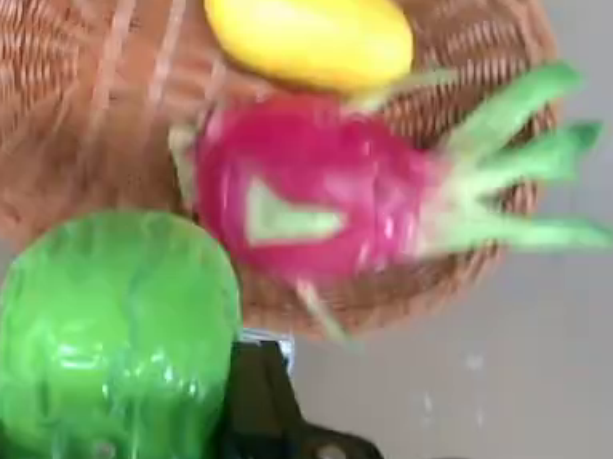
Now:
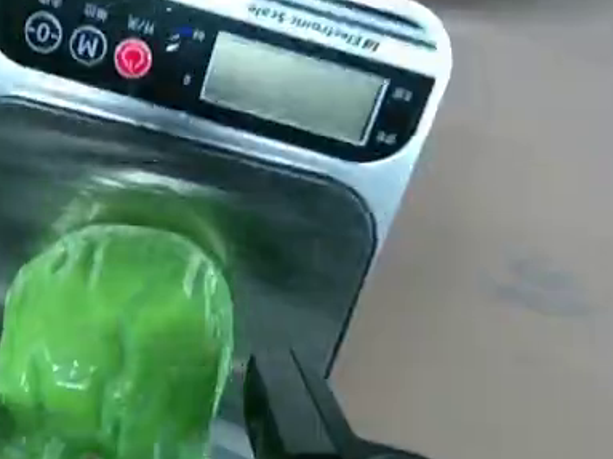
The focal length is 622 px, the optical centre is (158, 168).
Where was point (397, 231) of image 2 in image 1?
hidden
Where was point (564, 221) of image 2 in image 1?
[368, 407]
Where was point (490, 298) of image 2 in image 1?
hidden
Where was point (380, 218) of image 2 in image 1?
hidden
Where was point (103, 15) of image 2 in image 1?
hidden
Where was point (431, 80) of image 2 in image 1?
[287, 357]
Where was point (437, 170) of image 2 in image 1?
[301, 388]
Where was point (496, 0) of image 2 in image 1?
hidden
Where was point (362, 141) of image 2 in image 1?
hidden
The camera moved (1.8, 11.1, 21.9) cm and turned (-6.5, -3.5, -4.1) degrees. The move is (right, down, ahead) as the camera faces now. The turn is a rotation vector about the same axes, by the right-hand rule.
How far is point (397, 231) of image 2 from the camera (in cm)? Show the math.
Match in image 1: hidden, so can't triangulate
Depth: about 22.3 cm
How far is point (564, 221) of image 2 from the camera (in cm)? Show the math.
Match in image 1: (368, 407)
Lens distortion: small
Corrected for the turn = (368, 407) rotated by (6.5, 3.5, 4.1) degrees = (387, 349)
Shift in x = 387 - 564 = -177 px
Pixels from centre = 387 - 158 = 229 px
Depth = (focal length * move right - pixels from centre * move ahead) / shift = (622 * 1.8 - 229 * 21.9) / (-177) = (1119.6 - 5015.1) / (-177) = -3895.5 / (-177) = 22.0 cm
